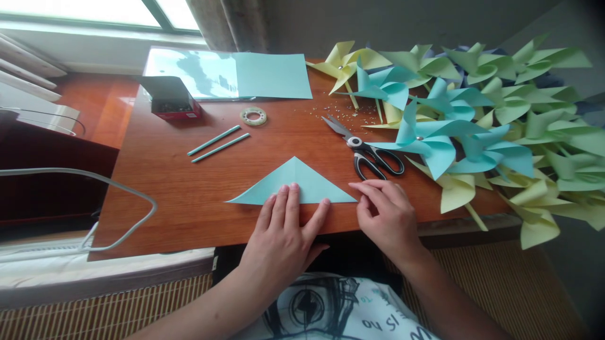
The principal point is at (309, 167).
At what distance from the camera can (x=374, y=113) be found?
1.040 feet

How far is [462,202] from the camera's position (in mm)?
250

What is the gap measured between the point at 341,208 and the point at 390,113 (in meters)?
0.269

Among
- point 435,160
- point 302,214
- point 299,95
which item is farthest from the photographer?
point 299,95

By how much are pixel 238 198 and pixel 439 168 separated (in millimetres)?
320

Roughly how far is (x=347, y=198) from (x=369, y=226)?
0.060m

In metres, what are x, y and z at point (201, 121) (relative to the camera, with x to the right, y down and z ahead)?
(-0.185, -0.105, 0.256)

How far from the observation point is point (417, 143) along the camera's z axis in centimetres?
26.2

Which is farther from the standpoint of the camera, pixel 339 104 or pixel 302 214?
pixel 339 104

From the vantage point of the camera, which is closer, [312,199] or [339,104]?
[312,199]

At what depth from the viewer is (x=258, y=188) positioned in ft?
0.728

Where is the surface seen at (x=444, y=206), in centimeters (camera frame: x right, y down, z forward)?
(23.3, 8.9, 25.9)

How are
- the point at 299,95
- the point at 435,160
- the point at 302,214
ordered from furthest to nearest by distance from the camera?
the point at 299,95, the point at 435,160, the point at 302,214

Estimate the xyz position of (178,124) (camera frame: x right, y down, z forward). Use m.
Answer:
(-0.218, -0.094, 0.247)

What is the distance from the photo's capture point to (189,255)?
38.6 centimetres

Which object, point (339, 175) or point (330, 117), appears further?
point (330, 117)

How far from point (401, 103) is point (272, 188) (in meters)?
0.320

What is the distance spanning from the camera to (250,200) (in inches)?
8.45

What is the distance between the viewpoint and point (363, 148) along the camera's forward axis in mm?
275

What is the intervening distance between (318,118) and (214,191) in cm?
24.7

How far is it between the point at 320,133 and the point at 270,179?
0.144m

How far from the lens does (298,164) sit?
0.833 feet

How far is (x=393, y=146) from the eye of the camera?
28.3 cm
